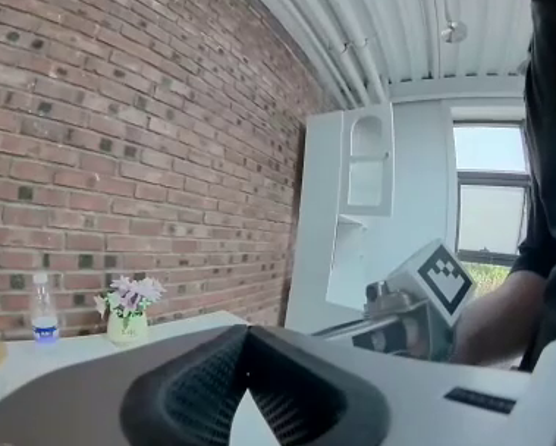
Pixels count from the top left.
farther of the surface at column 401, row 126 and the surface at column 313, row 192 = The surface at column 401, row 126
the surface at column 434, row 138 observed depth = 7 feet
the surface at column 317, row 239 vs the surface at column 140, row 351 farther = The surface at column 317, row 239
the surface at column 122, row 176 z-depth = 2 feet
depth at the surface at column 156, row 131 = 2 feet
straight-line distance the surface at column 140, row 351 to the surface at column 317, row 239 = 4 feet
